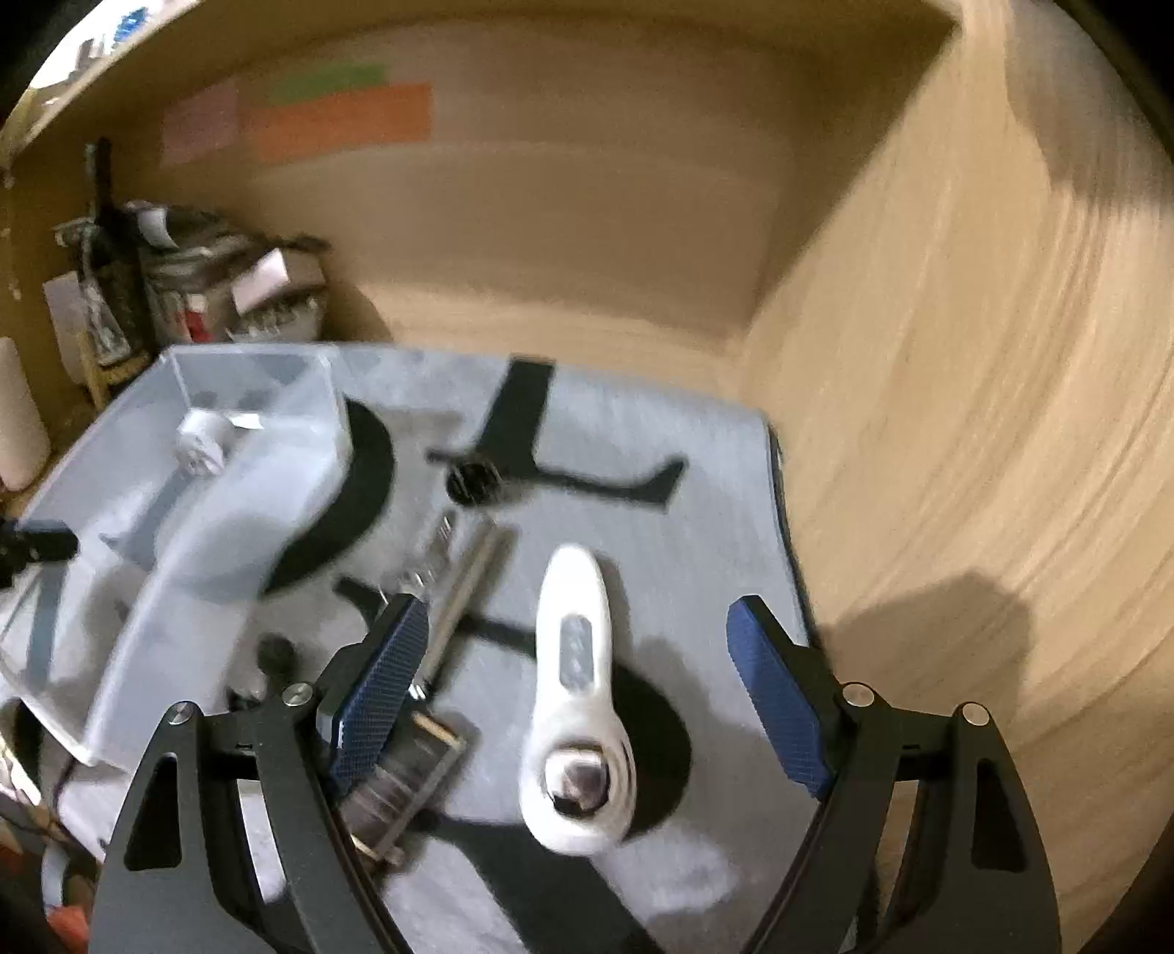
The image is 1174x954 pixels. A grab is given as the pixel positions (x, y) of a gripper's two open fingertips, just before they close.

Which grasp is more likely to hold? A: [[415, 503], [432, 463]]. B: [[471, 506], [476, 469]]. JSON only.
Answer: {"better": "B", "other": "misses"}

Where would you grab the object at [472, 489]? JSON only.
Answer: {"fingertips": [[433, 467], [527, 503]]}

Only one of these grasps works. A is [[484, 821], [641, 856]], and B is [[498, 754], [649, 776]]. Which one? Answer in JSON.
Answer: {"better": "B", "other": "off_balance"}

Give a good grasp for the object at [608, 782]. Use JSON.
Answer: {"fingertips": [[509, 679], [631, 688]]}

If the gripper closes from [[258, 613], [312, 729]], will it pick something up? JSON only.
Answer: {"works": true}

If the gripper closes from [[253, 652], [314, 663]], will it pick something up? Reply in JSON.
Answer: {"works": true}

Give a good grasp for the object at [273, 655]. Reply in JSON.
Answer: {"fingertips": [[247, 660], [313, 679]]}

